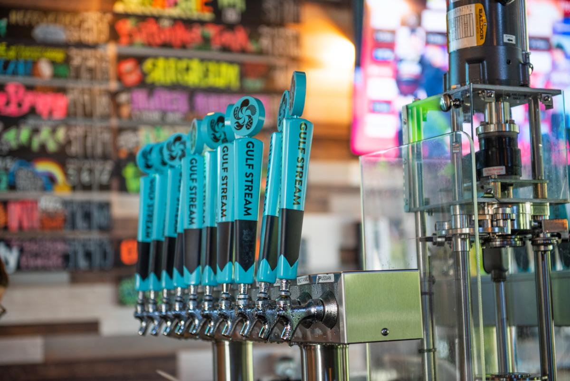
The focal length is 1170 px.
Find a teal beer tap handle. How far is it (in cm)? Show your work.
Pixel: (294, 179)
Edges: (287, 278), (299, 73)
Apparent span = sqrt((299 - 287)^2 + (278 - 73)^2) = 205 px
Actual span ≈ 27.8 cm
Distance = focal length * actual span / apparent span = 1170 * 27.8 / 205 = 158.7 cm
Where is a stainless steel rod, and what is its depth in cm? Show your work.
Pixel: (536, 146)
Edges: (533, 97), (539, 197)
Apparent span = sqrt((539 - 533)^2 + (197 - 97)^2) = 100 px
Actual span ≈ 15.3 cm
Distance = focal length * actual span / apparent span = 1170 * 15.3 / 100 = 179.0 cm
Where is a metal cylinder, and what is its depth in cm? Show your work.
Pixel: (502, 329)
Edges: (498, 281), (506, 372)
Apparent span = sqrt((506 - 498)^2 + (372 - 281)^2) = 91 px
Actual span ≈ 14.4 cm
Distance = focal length * actual span / apparent span = 1170 * 14.4 / 91 = 185.1 cm
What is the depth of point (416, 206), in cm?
183.0
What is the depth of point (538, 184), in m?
1.762
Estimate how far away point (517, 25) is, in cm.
179.1
